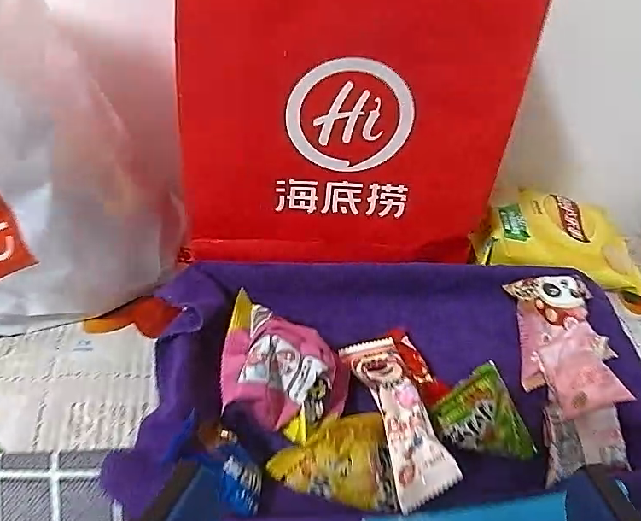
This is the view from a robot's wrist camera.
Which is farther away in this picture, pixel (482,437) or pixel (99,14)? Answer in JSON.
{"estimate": "pixel (99,14)"}

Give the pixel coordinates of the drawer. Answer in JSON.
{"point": null}

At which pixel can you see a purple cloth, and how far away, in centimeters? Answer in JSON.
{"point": [368, 295], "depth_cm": 41.2}

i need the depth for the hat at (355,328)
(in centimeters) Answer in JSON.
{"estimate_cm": null}

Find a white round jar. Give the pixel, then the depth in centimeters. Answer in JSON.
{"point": null, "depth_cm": null}

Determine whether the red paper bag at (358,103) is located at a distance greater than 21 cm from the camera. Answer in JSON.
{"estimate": true}

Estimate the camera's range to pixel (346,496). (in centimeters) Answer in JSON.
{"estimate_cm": 26.6}

